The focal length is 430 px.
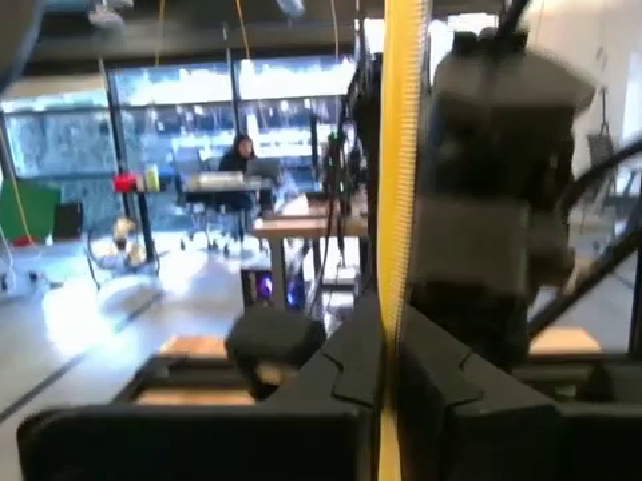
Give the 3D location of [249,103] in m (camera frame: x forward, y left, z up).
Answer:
(4.312, 0.697, 1.347)

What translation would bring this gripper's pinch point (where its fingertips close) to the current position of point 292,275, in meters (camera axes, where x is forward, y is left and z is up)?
(2.149, 0.161, -0.164)

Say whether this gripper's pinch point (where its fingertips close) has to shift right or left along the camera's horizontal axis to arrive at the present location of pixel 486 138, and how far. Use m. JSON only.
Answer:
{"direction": "right", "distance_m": 0.055}

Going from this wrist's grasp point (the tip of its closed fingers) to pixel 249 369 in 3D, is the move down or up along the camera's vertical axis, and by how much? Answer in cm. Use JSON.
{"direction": "down", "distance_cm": 4.0}

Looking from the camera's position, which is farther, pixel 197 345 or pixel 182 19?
pixel 182 19

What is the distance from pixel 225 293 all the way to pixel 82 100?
2.649 meters

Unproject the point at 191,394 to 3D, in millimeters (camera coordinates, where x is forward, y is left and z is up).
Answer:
(644, 189, -227)

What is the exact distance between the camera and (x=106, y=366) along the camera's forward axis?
2516 millimetres

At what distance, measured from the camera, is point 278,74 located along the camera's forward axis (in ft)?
13.856

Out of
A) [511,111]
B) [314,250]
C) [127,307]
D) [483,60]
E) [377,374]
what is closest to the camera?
[377,374]

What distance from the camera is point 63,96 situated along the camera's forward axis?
4512 millimetres

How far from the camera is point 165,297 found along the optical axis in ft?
11.611

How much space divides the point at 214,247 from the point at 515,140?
14.402 feet

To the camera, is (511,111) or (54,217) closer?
(511,111)

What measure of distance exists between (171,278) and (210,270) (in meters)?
0.349

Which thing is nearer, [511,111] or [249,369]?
[511,111]

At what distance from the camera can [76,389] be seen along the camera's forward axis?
230.3 centimetres

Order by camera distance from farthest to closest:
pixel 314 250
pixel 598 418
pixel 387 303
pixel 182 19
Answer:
pixel 182 19 > pixel 314 250 > pixel 387 303 > pixel 598 418

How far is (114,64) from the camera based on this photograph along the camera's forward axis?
4405mm

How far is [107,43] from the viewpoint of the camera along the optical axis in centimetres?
437.5

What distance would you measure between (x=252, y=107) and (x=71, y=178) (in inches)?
80.71

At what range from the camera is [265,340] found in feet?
0.660

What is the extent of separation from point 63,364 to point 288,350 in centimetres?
286.9

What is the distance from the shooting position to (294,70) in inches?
165.37

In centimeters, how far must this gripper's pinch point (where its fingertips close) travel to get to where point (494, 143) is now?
11.2

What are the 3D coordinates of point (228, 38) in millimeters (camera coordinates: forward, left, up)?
(4224, 889, 1950)

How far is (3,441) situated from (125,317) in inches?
51.76
